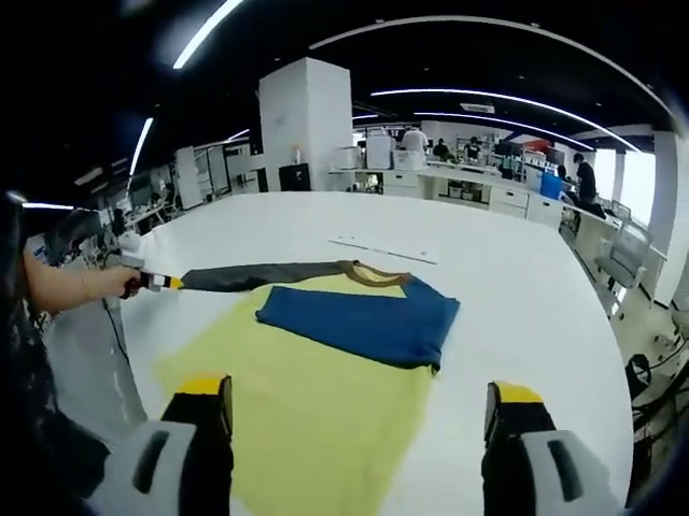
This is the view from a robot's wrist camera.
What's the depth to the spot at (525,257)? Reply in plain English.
Along the camera's viewing axis, the spot at (525,257) is 49.1 centimeters out.

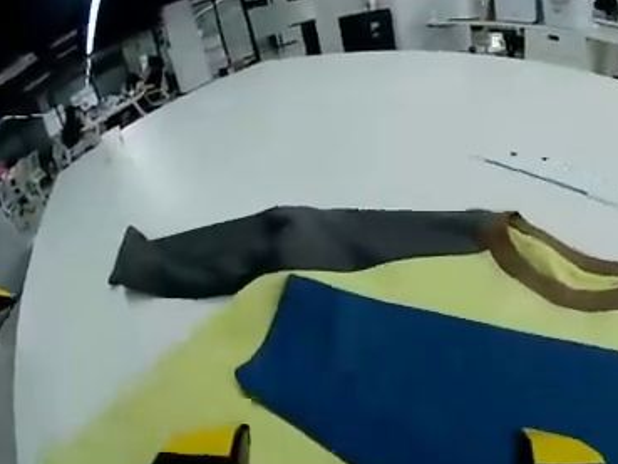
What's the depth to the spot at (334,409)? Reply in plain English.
Along the camera's viewing axis, the spot at (334,409) is 16.9 centimeters out.

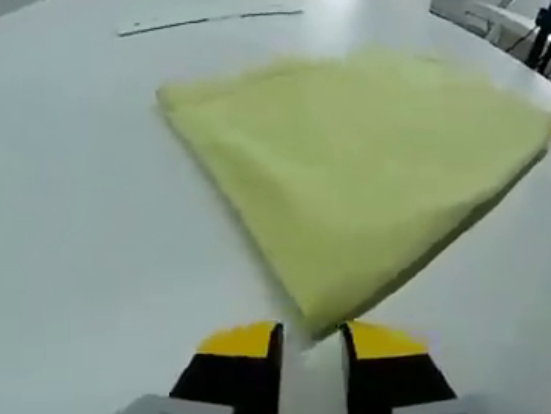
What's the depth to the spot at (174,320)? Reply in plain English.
Along the camera's viewing axis, the spot at (174,320) is 12.8 centimeters out.

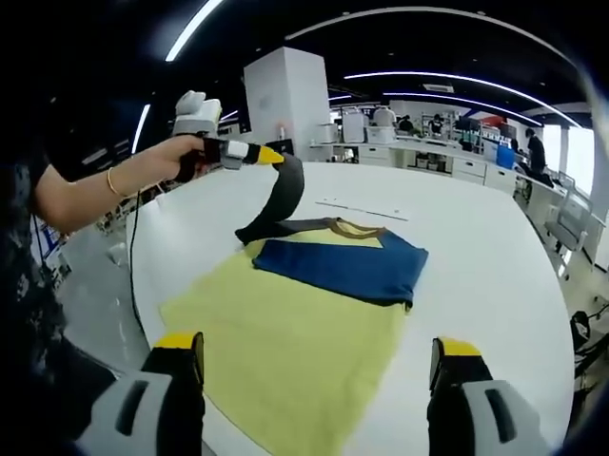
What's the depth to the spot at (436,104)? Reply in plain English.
Along the camera's viewing axis, the spot at (436,104) is 439.3 centimeters out.

